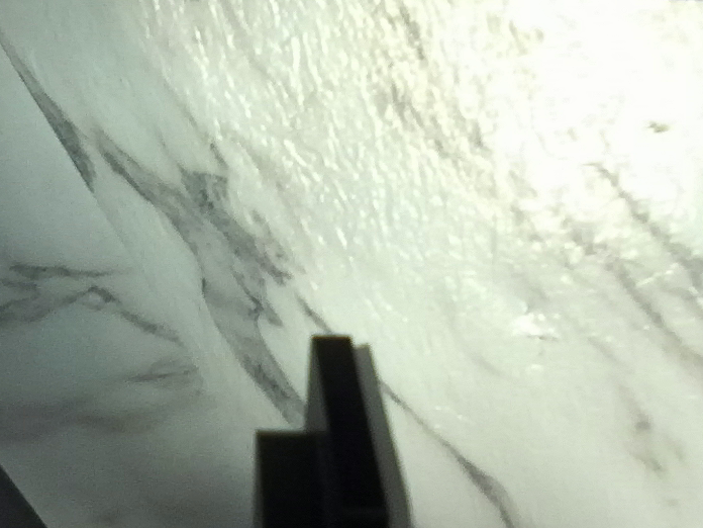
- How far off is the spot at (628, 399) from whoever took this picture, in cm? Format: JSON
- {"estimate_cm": 38.5}
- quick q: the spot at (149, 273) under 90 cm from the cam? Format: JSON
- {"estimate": true}
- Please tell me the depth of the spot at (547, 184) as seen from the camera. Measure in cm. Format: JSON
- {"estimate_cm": 34.1}
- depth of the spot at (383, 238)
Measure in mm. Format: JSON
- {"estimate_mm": 373}
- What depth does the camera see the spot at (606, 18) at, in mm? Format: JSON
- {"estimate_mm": 305}
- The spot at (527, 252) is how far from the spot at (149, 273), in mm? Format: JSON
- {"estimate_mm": 146}
